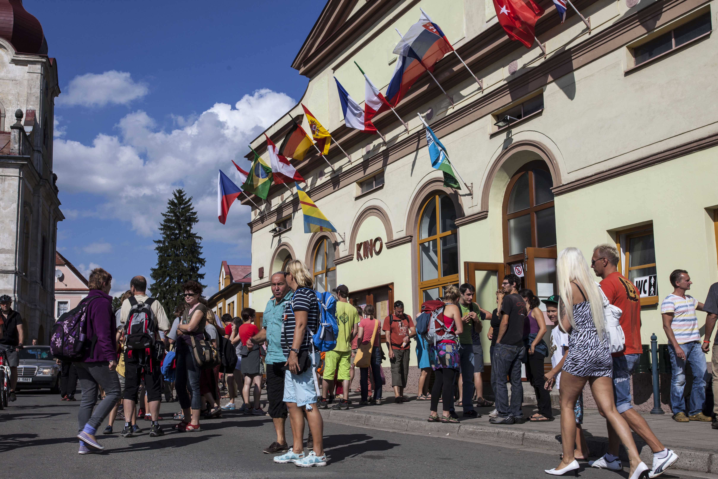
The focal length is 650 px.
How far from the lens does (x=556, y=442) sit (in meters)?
7.10

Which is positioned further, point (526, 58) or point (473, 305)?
point (526, 58)

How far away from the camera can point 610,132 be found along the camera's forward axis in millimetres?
11250

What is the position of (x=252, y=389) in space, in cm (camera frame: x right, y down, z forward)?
(-309, 436, 1892)

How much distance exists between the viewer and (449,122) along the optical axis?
50.9 ft

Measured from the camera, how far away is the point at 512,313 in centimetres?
852

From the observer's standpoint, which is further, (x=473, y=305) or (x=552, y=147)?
(x=552, y=147)

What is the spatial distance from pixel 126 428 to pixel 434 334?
4.10 meters

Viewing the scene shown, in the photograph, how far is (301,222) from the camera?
23.1 m

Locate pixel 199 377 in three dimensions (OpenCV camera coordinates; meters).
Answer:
(-2.18, 1.89, 8.92)

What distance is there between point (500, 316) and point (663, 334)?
2884mm

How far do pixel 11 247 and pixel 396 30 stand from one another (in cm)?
2687

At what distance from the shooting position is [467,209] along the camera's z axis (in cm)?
1463

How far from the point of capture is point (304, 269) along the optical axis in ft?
21.2

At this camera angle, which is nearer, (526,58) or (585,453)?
(585,453)

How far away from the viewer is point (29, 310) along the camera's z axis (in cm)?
3653

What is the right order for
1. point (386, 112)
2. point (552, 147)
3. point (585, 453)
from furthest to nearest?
point (386, 112) > point (552, 147) > point (585, 453)

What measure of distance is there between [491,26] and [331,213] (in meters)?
8.67

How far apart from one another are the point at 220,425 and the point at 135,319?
91.6 inches

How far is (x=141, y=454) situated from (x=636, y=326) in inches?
198

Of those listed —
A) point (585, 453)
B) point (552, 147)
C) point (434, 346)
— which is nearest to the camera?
point (585, 453)

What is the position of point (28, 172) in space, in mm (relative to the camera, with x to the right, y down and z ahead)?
(-18492, -3754, 36406)

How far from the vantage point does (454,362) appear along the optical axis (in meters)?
8.52
